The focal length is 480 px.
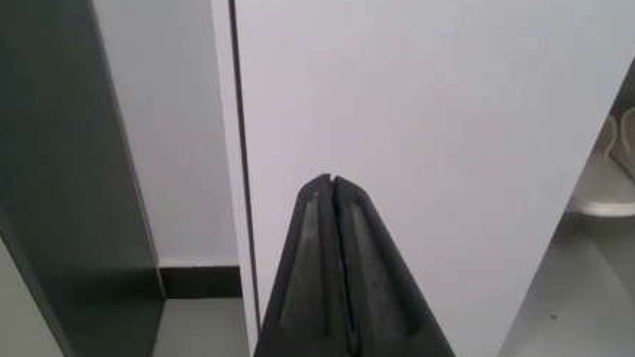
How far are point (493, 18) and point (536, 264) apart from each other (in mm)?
217

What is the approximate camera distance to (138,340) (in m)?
0.636

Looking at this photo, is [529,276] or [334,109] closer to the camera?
[334,109]

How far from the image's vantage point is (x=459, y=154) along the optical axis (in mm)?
334

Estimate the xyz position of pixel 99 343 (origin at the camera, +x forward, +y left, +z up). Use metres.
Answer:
(0.505, 0.237, -0.179)

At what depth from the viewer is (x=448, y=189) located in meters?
0.351

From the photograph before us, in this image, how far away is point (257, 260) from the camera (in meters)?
0.379

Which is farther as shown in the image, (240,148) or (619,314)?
(619,314)

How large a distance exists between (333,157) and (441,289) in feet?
0.554

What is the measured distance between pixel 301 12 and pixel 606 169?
36.1cm

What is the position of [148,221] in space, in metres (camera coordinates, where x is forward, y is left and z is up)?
(0.690, 0.245, -0.062)

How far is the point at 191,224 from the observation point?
2.295ft

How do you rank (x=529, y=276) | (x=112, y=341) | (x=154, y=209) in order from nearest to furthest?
(x=529, y=276) < (x=112, y=341) < (x=154, y=209)

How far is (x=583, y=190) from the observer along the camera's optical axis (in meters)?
0.448

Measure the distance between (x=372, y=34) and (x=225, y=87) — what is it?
91 mm

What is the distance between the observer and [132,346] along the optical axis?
24.20 inches

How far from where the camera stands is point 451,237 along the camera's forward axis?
1.244 feet

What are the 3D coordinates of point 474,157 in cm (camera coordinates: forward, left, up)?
(33.6, -10.5, 1.4)

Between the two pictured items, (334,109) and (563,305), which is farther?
(563,305)

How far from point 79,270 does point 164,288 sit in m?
0.313

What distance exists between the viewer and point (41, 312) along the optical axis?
16.04 inches

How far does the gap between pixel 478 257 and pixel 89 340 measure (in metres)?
0.391

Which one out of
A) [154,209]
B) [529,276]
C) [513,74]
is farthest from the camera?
[154,209]
